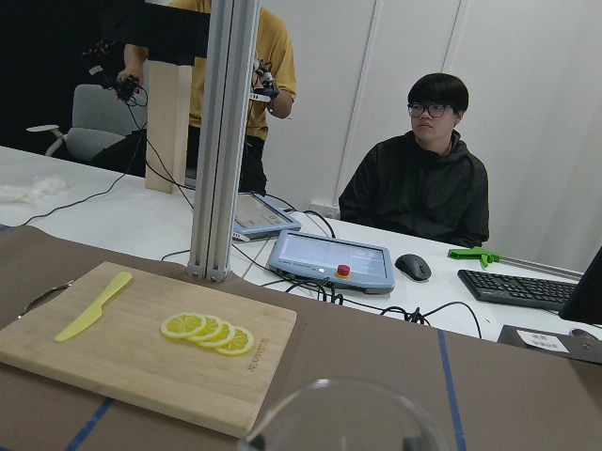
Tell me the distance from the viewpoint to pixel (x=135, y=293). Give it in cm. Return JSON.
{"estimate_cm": 65}
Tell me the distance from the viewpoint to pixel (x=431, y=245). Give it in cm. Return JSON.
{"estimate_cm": 134}
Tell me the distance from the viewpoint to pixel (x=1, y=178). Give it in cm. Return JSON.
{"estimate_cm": 128}
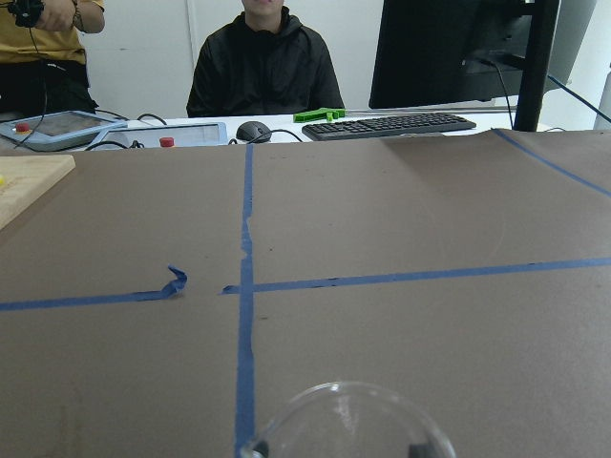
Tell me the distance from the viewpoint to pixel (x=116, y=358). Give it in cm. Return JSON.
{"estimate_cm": 27}
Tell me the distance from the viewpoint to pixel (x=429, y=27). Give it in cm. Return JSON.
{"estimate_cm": 71}
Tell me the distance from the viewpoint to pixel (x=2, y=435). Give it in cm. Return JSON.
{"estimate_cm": 22}
